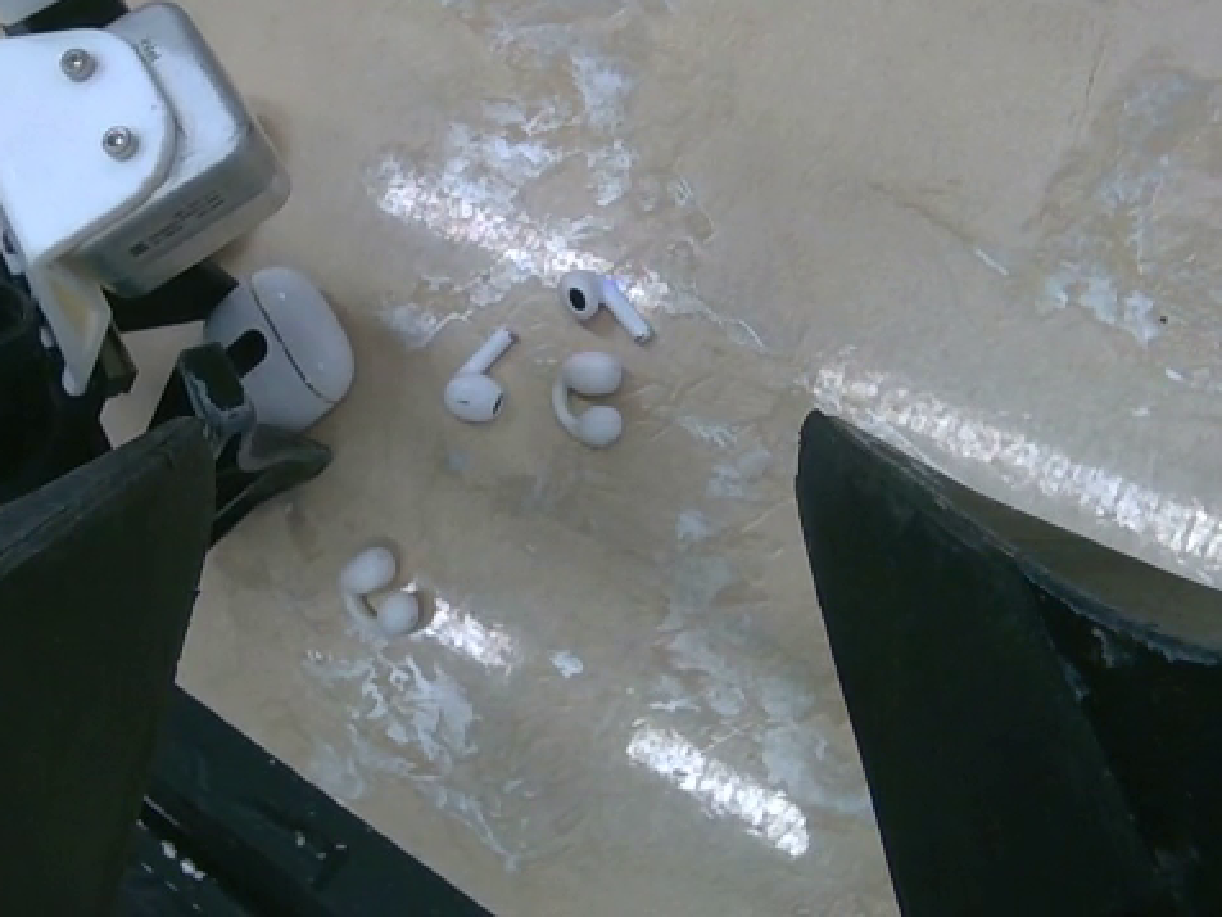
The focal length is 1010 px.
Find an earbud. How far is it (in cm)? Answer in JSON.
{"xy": [584, 288], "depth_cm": 30.0}
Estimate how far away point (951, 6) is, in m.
0.300
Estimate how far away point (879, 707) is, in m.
0.115
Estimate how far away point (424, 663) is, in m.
0.306
